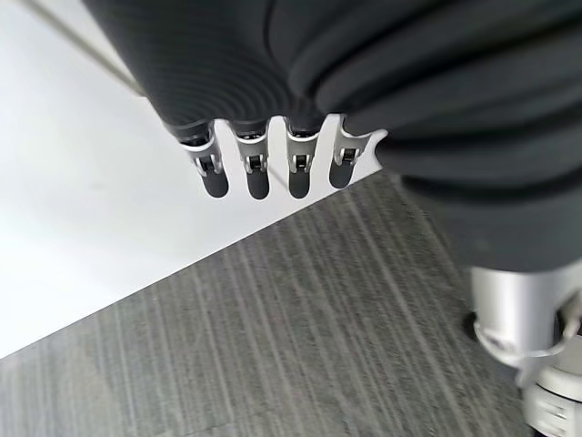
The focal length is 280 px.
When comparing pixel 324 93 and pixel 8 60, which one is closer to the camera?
pixel 324 93

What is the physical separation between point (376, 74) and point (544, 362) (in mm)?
290

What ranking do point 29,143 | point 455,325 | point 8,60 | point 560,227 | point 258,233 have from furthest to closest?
point 258,233, point 455,325, point 29,143, point 8,60, point 560,227

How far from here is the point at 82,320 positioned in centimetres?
100.7

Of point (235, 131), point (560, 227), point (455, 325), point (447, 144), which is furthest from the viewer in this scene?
point (455, 325)

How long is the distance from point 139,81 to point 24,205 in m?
0.647

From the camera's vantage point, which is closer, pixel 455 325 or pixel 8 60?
pixel 8 60

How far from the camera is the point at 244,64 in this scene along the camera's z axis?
0.236ft

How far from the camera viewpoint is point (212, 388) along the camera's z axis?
747 mm

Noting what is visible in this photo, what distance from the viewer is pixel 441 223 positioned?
8.0cm

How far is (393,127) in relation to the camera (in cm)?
6.6

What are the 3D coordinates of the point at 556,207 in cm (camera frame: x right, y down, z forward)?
(6.7, -0.7, 7.3)

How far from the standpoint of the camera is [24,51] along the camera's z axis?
0.279 meters

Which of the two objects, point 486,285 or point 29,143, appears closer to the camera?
point 486,285

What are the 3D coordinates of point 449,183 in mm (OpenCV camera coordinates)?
(37, -12, 69)

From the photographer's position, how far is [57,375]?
1.010 meters

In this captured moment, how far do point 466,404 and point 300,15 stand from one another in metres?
0.670

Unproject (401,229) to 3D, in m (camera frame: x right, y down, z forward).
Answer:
(0.232, -0.008, 0.628)

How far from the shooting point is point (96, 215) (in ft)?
1.966

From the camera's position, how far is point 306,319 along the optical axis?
67.8cm

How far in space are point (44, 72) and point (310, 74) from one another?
388 mm

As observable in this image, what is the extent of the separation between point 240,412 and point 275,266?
1.212 ft

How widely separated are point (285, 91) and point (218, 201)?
23.59 inches
